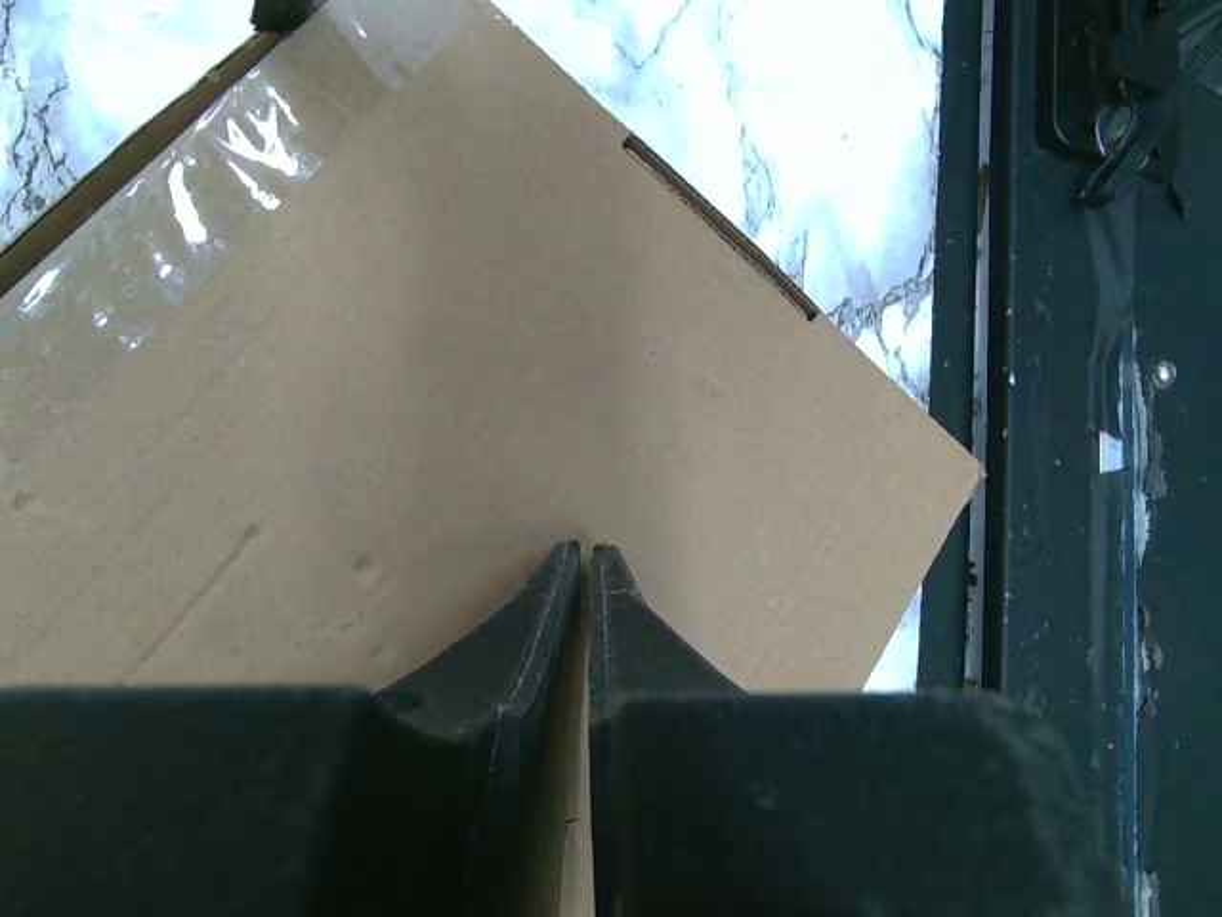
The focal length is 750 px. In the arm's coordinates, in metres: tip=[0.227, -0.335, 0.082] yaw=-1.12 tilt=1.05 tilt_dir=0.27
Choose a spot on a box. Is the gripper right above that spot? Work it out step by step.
Box: pixel (405, 329)
Going straight down, the gripper lands at: (579, 562)
Error right in the image ≈ -0.035 m
Error up in the image ≈ 0.044 m
Image right, in the arm's axes = (cos(yaw), sin(yaw)) = (cos(-1.12), sin(-1.12)) = (0.436, -0.900)
Image up, in the arm's axes = (-sin(yaw), cos(yaw)) = (0.900, 0.436)
Move = error right × image right + error up × image up = -0.035 × (0.436, -0.900) + 0.044 × (0.900, 0.436) = (0.024, 0.051) m
New position = tip + move = (0.227, -0.335) + (0.024, 0.051) = (0.251, -0.284) m
Distance to move = √(0.024² + 0.051²) = 0.056 m
Lined up (within 0.02 m)? 0.056 ≥ 0.02, so no
